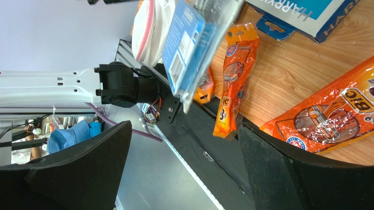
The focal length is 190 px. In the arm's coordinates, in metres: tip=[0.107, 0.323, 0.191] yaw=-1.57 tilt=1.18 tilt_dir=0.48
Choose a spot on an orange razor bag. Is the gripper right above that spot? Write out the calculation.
Orange razor bag: at (327, 118)
Spot straight below the gripper: (273, 122)
Gap right in the picture ≈ 0.062 m
Gap up in the picture ≈ 0.006 m
Picture right, in the arm's axes = (cos(yaw), sin(yaw)) = (cos(-1.57), sin(-1.57)) = (0.001, -1.000)
Picture up, in the arm's axes = (-sin(yaw), cos(yaw)) = (1.000, 0.001)
Move = gap right * picture right + gap up * picture up = 0.062 * (0.001, -1.000) + 0.006 * (1.000, 0.001) = (0.006, -0.062) m
Goal = tip + move = (0.107, 0.323) + (0.006, -0.062) = (0.113, 0.261) m
Length of the move = sqrt(0.006^2 + (-0.062)^2) = 0.062 m
Lined up (within 0.02 m)? 0.062 >= 0.02, so no
